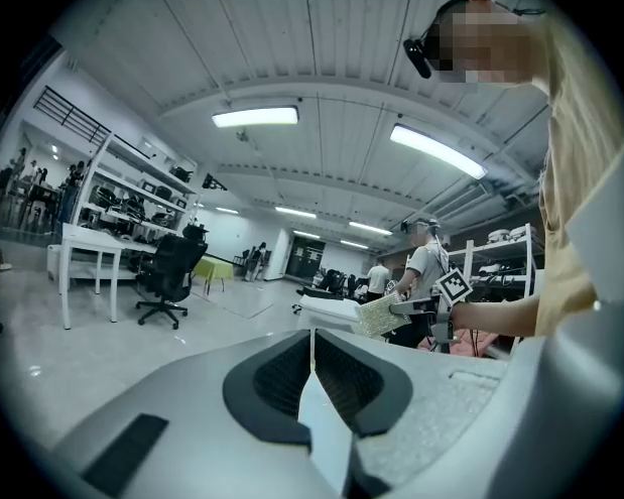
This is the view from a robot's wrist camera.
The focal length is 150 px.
Q1. Need depth of the spot at pixel 401,209 from the camera.
A1. 11.1 feet

Q2. Where along the depth axis is the cloth at 379,315, counting from the camera?
A2. 1.1 feet

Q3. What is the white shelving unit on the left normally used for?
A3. Storing items.

Q4. camera to the spot at pixel 270,176 distance pls
A4. 10.8 feet

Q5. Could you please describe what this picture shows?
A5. A wide-angle view from a gripper shows a large workshop-like room with ceiling lights, shelving, a desk and a black office chair, while a person at the right wears a head-mounted device and others stand in the background.

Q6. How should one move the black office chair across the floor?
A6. Roll it gently on its casters.

